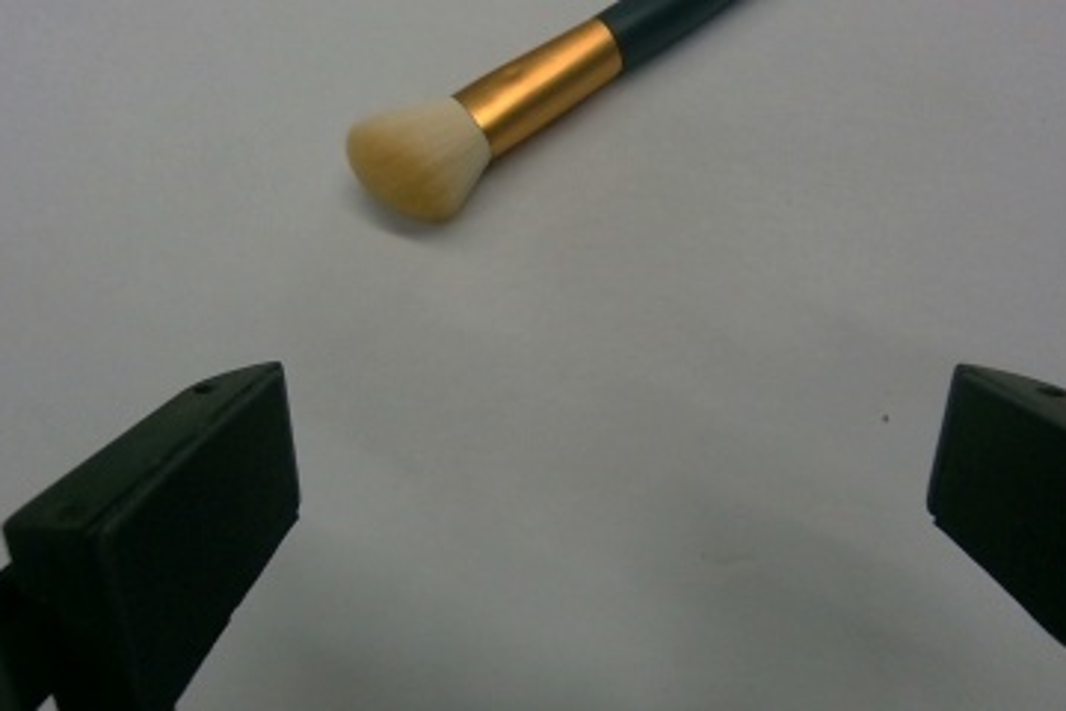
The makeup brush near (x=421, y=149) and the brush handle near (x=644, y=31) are 72 mm apart.
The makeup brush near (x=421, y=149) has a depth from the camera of 162 mm.
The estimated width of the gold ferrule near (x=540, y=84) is 18 mm.
